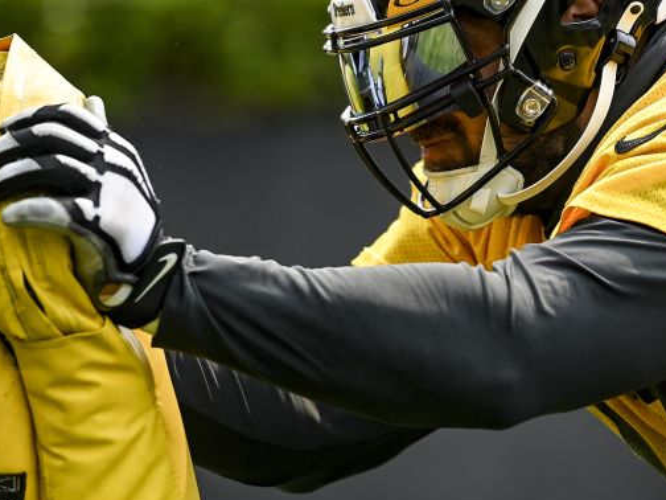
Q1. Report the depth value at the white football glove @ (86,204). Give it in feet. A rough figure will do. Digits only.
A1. 6

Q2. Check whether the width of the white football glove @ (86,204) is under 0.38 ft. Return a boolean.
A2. true

